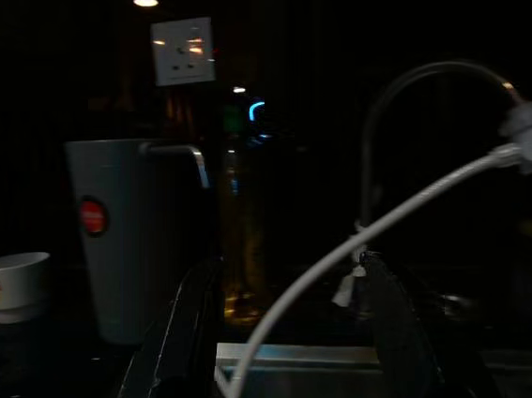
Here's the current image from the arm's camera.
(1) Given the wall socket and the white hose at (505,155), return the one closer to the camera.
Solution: white hose
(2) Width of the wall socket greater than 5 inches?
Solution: no
